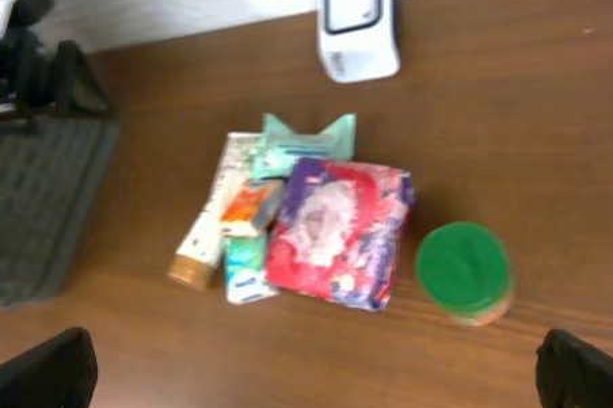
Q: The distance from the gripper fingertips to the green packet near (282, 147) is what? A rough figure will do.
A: About 42 cm
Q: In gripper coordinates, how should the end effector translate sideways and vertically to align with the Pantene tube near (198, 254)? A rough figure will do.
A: 13 cm left; 20 cm down
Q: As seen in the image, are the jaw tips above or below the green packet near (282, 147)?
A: Below
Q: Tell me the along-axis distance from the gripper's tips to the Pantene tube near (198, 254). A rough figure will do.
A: About 35 cm
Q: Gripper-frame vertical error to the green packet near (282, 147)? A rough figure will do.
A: 9 cm down
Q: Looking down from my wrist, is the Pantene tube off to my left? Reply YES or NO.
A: YES
